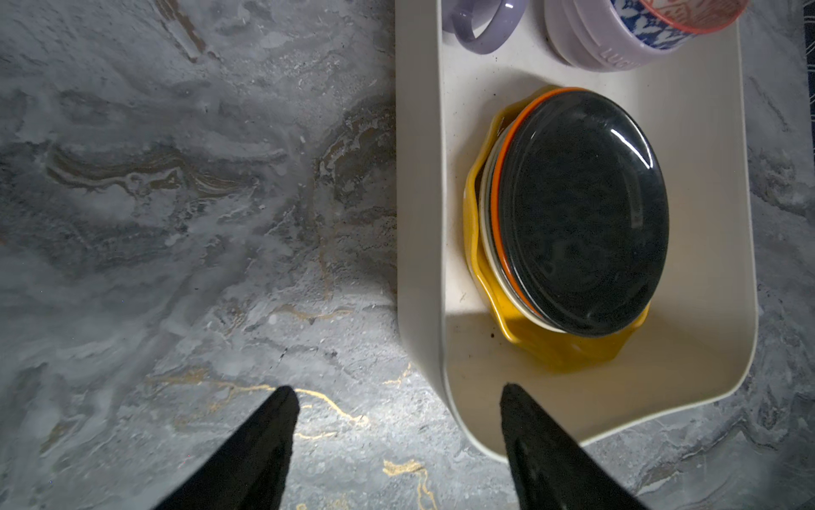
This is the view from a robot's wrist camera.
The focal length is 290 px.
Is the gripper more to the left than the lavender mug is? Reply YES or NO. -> YES
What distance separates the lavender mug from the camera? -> 15.6 centimeters
